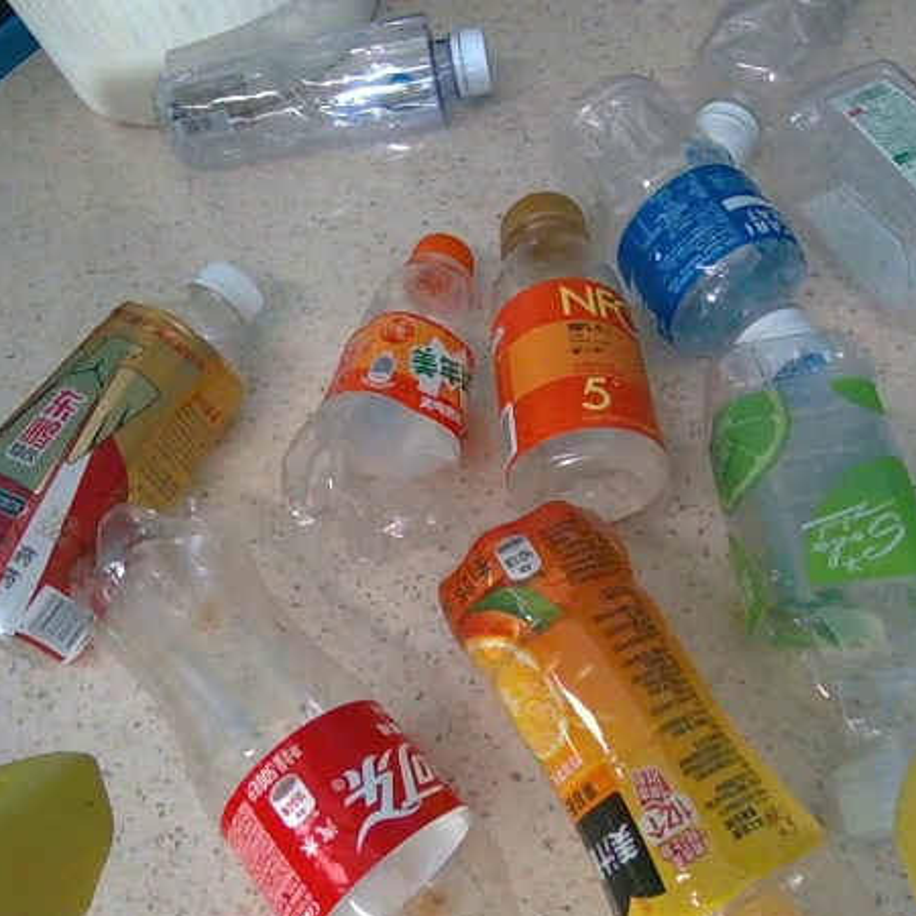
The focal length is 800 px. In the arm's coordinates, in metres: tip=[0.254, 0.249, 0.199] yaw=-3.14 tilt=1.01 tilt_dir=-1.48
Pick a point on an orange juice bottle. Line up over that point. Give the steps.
Orange juice bottle: at (713, 860)
Going straight down, the gripper lands at: (583, 909)
Offset right in the picture ≈ 0.036 m
Offset up in the picture ≈ 0.006 m
Picture right, in the arm's axes = (cos(yaw), sin(yaw)) = (cos(-3.14), sin(-3.14)) = (-1.000, -0.002)
Picture up, in the arm's axes = (-sin(yaw), cos(yaw)) = (0.002, -1.000)
Move = offset right × picture right + offset up × picture up = 0.036 × (-1.000, -0.002) + 0.006 × (0.002, -1.000) = (-0.036, -0.006) m
Goal = tip + move = (0.254, 0.249) + (-0.036, -0.006) = (0.218, 0.243) m
Length of the move = √((-0.036)² + (-0.006)²) = 0.036 m
Lined up before the move (within 0.02 m)? 0.036 ≥ 0.02, so no
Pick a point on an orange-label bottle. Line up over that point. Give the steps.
Orange-label bottle: at (568, 357)
Going straight down, the gripper lands at: (583, 909)
Offset right in the picture ≈ 0.009 m
Offset up in the picture ≈ 0.169 m
Picture right, in the arm's axes = (cos(yaw), sin(yaw)) = (cos(-3.14), sin(-3.14)) = (-1.000, -0.002)
Picture up, in the arm's axes = (-sin(yaw), cos(yaw)) = (0.002, -1.000)
Move = offset right × picture right + offset up × picture up = 0.009 × (-1.000, -0.002) + 0.169 × (0.002, -1.000) = (-0.009, -0.169) m
Goal = tip + move = (0.254, 0.249) + (-0.009, -0.169) = (0.245, 0.080) m
Length of the move = √((-0.009)² + (-0.169)²) = 0.169 m
Lined up before the move (within 0.02 m)? 0.169 ≥ 0.02, so no
